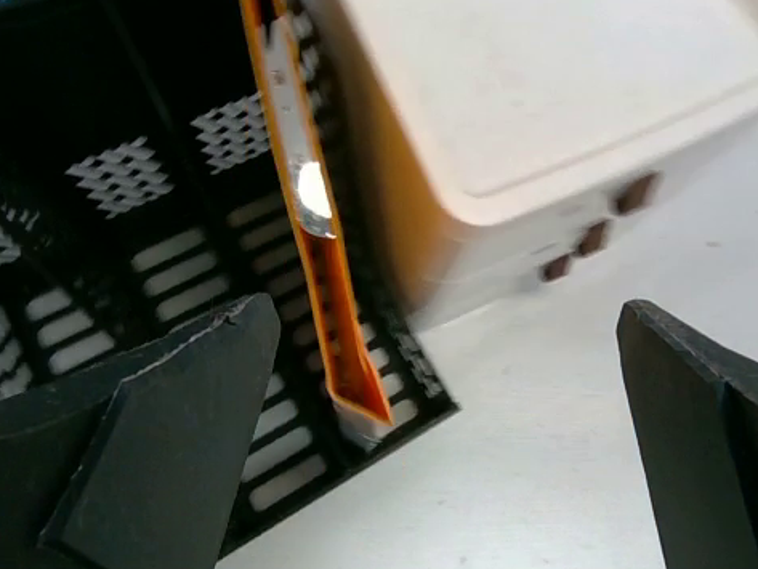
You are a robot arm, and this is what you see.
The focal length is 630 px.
L/R of the rack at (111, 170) w.r.t. gripper: left
the box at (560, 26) side relative to gripper (left/right): right
